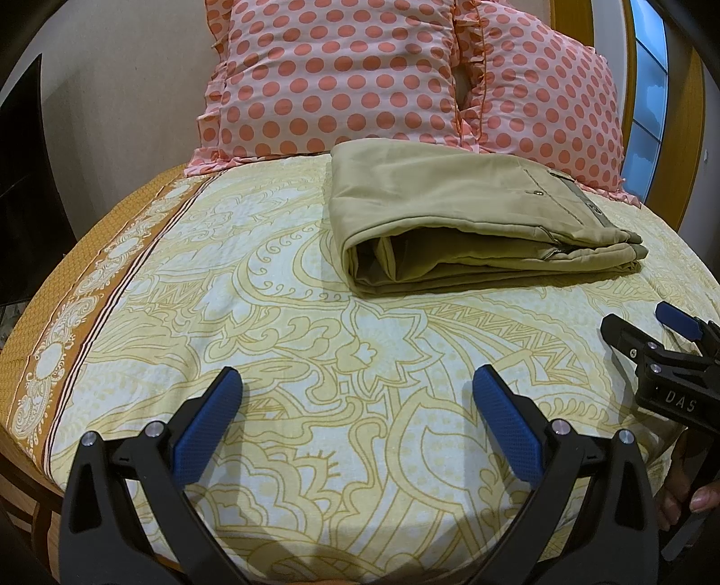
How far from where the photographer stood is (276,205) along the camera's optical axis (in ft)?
0.771

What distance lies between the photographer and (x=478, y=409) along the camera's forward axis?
9.7cm

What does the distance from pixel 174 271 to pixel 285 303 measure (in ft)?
0.314

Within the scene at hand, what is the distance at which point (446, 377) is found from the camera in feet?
0.360

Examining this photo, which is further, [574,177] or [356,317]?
[574,177]

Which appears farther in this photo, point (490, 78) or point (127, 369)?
point (490, 78)

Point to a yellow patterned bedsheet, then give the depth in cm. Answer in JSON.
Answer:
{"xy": [279, 341], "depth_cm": 12.3}

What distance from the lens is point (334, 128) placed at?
1.207 feet

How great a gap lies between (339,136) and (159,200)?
0.284 m

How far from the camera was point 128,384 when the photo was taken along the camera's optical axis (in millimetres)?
97

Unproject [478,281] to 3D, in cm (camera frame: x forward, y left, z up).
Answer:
(15.8, -7.3, 0.8)

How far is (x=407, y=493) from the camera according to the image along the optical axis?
7.5 cm

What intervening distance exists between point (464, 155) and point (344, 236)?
21.7 cm

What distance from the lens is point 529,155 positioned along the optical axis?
38.5 centimetres

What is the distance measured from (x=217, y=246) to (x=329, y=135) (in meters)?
0.289

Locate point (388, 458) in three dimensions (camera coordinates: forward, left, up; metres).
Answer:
(0.086, -0.011, -0.058)

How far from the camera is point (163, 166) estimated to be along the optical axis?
48.7 centimetres

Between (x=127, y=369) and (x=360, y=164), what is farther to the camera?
(x=360, y=164)
